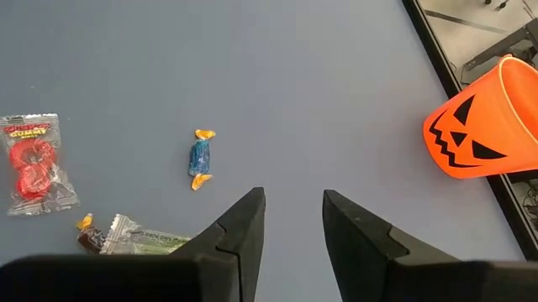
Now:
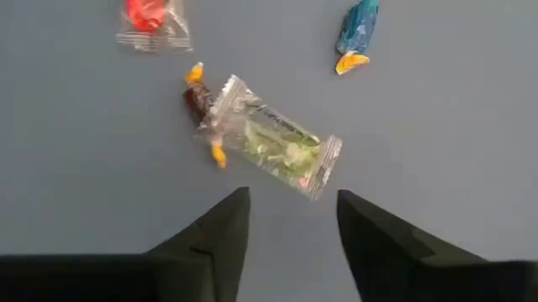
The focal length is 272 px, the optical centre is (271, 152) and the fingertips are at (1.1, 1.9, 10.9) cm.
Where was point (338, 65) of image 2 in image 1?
[193, 184]
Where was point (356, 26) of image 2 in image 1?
[197, 158]
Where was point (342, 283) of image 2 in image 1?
out of view
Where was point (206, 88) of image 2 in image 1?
[97, 230]
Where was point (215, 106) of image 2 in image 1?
[107, 241]
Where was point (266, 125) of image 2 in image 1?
[149, 242]
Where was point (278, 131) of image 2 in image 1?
[159, 243]
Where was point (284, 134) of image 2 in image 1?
[164, 244]
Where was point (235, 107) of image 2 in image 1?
[123, 237]
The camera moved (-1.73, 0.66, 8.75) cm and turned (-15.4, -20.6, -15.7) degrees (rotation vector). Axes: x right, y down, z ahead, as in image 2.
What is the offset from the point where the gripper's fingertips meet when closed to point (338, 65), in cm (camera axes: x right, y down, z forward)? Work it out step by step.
In image 1: (193, 184)
Lens distortion: small
Corrected for the turn = (193, 184) rotated by (15.4, 20.6, 15.7) degrees = (296, 102)
Parallax in x = 296 − 338 = -42 px
Pixels from centre = 296 − 271 = 25 px
Depth = (focal length × move right − pixels from centre × move ahead) / parallax = (272 × (-1.73) − 25 × 8.75) / (-42) = (-470.56 − 218.75) / (-42) = -689.31 / (-42) = 16.4 cm
Right of the camera = (x − centre x) × depth / focal length = (338 − 271) × 16.4 / 272 = 4.0 cm
Down from the camera = (y − centre y) × depth / focal length = (65 − 152) × 16.4 / 272 = -5.2 cm
Offset = (right, down, depth) − fingertips = (4.0, -5.2, 16.4) − (1.1, 1.9, 10.9) = (2.9, -7.1, 5.5) cm
Between the fingers? no
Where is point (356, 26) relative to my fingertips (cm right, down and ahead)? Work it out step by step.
In image 1: (197, 158)
Lens distortion: small
Corrected for the turn = (197, 158) rotated by (15.4, 20.6, 15.7) degrees = (307, 77)
Parallax in y = 77 − 26 = 51 px
Pixels from centre = 77 − 152 = -75 px
Depth = (focal length × move down − pixels from centre × move ahead) / parallax = (272 × 0.66 − (-75) × 8.75) / 51 = (179.52 − (-656.25)) / 51 = 835.77 / 51 = 16.4 cm
Right of the camera = (x − centre x) × depth / focal length = (356 − 271) × 16.4 / 272 = 5.1 cm
Down from the camera = (y − centre y) × depth / focal length = (26 − 152) × 16.4 / 272 = -7.6 cm
Offset = (right, down, depth) − fingertips = (5.1, -7.6, 16.4) − (1.1, 1.9, 10.9) = (4.0, -9.5, 5.5) cm
Between the fingers? no
